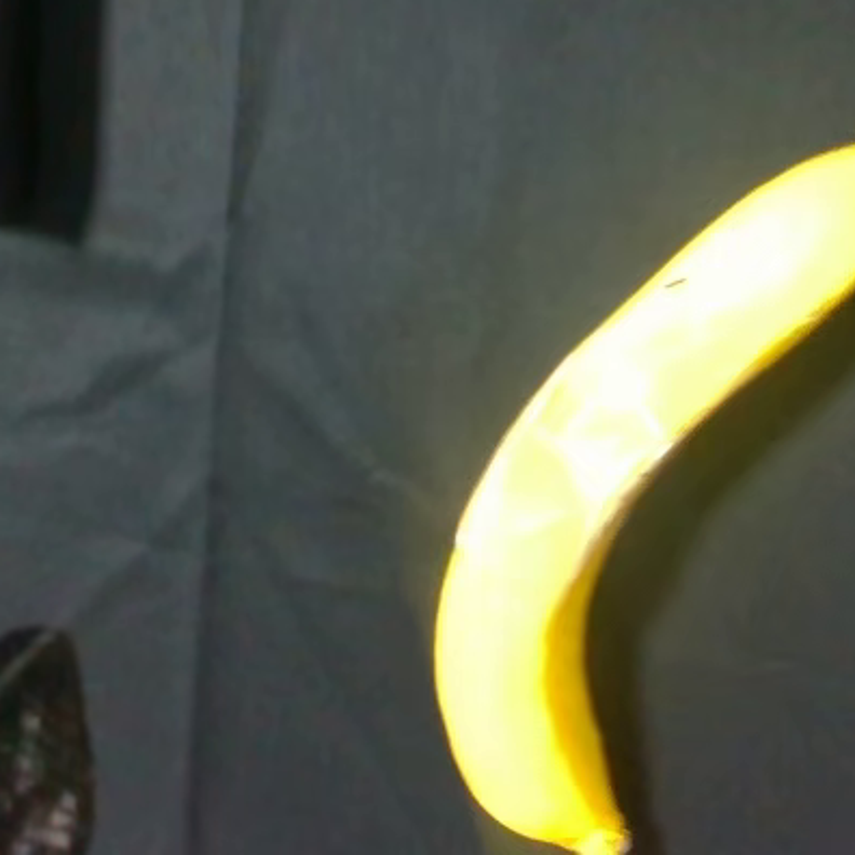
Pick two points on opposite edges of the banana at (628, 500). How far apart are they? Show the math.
Real size ≈ 17.0 cm
Opposite edges: (486, 811), (777, 177)
Apparent size = √((777 - 486)² + (811 - 177)²) = 698 px
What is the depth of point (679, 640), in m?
0.33
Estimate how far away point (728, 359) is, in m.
0.29
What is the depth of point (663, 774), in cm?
33.3
